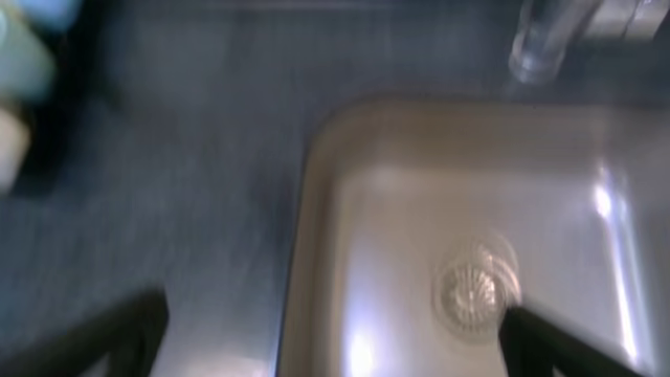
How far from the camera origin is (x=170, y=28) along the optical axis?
35.0cm

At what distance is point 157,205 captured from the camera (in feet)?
1.046

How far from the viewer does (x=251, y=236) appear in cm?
30.7

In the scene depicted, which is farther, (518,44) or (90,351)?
(518,44)

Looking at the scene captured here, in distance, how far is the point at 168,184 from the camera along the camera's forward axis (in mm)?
322

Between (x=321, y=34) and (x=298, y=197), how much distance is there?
16.5 cm

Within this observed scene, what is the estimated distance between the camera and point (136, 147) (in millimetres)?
332

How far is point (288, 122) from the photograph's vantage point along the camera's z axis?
1.066 feet

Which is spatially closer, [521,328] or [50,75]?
[521,328]

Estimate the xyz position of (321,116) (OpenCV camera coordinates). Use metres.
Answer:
(-0.011, -0.071, 0.325)

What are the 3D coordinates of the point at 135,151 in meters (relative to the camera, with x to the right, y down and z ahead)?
(-0.192, -0.039, 0.331)

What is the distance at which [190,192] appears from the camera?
0.319m

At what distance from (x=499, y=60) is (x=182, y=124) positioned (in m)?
0.308

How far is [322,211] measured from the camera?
1.005 ft

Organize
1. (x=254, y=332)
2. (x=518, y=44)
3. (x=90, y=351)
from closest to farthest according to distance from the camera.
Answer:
(x=90, y=351) → (x=254, y=332) → (x=518, y=44)

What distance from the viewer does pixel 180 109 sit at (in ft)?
1.101

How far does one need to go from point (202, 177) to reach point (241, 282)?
0.104m

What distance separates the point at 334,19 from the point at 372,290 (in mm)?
262

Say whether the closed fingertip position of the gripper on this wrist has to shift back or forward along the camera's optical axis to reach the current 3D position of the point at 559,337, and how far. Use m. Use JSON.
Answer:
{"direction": "back", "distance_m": 0.023}

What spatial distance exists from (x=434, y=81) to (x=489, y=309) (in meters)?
0.208

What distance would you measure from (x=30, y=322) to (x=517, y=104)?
18.89 inches

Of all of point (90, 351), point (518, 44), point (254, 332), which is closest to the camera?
point (90, 351)

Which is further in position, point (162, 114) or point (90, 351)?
point (162, 114)

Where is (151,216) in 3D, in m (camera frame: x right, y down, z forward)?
(-0.169, 0.023, 0.317)

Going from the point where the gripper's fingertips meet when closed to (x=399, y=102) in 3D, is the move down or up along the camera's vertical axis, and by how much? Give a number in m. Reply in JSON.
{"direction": "up", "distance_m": 0.119}

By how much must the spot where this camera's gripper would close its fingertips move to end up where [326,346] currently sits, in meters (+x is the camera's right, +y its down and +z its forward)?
(-0.007, 0.092, 0.182)

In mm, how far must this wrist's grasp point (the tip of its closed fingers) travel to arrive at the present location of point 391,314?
201
